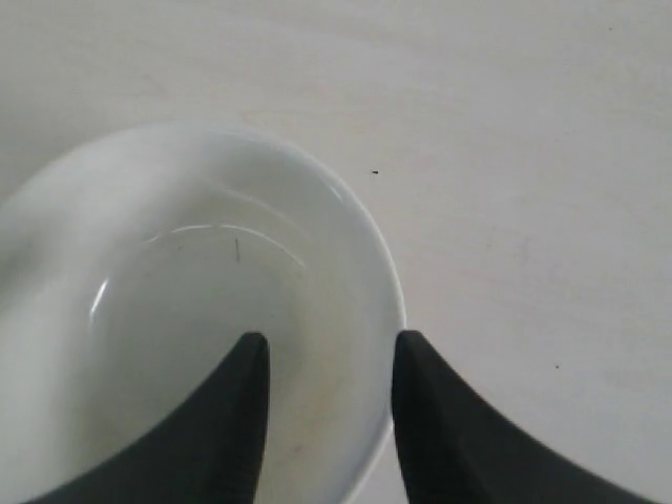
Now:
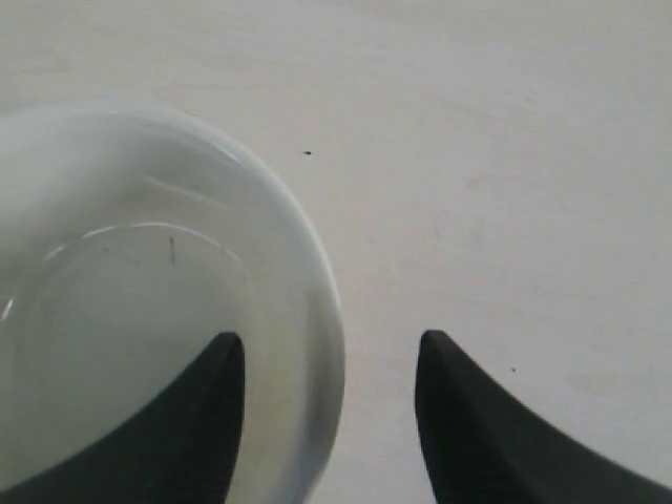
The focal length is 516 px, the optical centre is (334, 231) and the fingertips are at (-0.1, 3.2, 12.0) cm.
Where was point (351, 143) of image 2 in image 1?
[414, 164]
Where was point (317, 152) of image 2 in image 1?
[384, 171]
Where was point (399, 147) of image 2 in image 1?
[455, 169]
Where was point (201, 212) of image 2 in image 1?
[269, 217]
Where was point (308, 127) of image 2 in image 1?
[376, 149]
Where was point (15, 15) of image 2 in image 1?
[118, 46]
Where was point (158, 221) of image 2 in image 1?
[228, 223]
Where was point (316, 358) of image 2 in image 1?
[373, 347]
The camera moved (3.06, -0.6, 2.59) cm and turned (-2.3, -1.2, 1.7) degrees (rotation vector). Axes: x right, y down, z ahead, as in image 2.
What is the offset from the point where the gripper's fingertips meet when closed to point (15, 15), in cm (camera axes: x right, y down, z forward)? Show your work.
In image 1: (118, 46)
Lens distortion: small
Corrected for the turn = (118, 46) rotated by (2.3, 1.2, -1.7) degrees = (122, 30)
Parallax in x = 122 − 15 = 107 px
Pixels from centre = 122 − 334 = -212 px
Depth = (focal length × move right − pixels from centre × move ahead) ÷ parallax = (516 × 3.06 − (-212) × 2.59) ÷ 107 = (1578.96 − (-549.08)) ÷ 107 = 2128.04 ÷ 107 = 19.9 cm
Right of the camera = (x − centre x) × depth ÷ focal length = (15 − 334) × 19.9 ÷ 516 = -12.3 cm
Down from the camera = (y − centre y) × depth ÷ focal length = (15 − 231) × 19.9 ÷ 516 = -8.3 cm
Offset = (right, down, depth) − fingertips = (-12.3, -8.3, 19.9) − (-0.1, 3.2, 12.0) = (-12.2, -11.5, 7.9) cm
Would closing now pinch that exact spot? no
